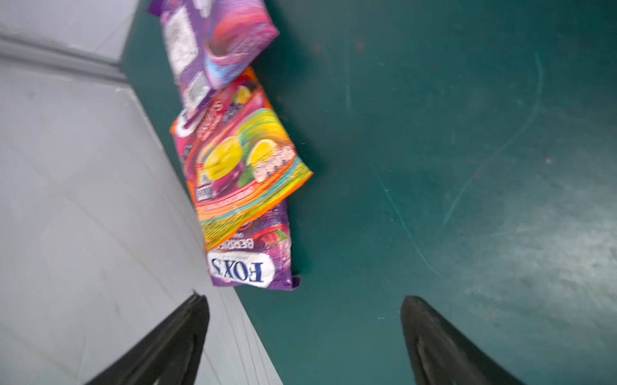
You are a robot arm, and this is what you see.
How far apart are the fingertips and the purple bag at (x=251, y=260)?
[1] 14.2 cm [2] 3.7 cm [3] 7.2 cm [4] 1.9 cm
-> 1
